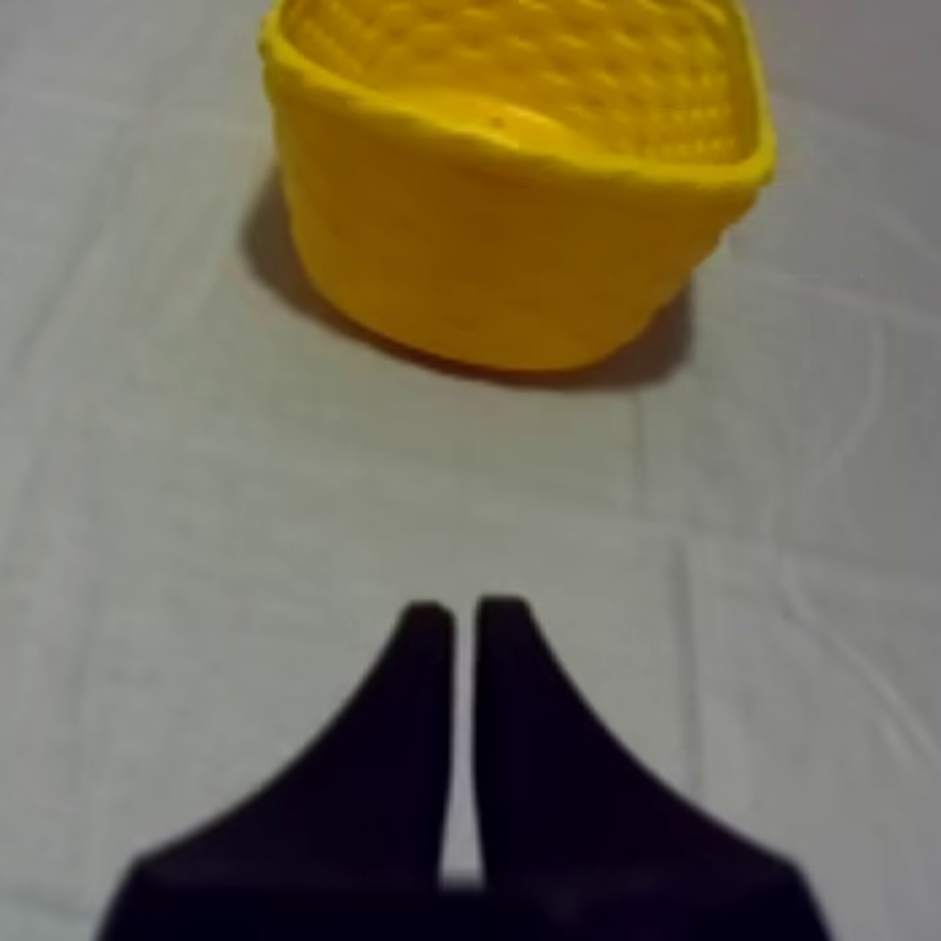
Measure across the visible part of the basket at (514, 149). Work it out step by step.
True size ≈ 16.6 cm
Opposite edges: (278, 151), (775, 151)
Apparent size = 775 - 278 = 497 px
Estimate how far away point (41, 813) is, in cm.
23.1
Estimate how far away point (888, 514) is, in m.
0.386
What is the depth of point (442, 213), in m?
0.318
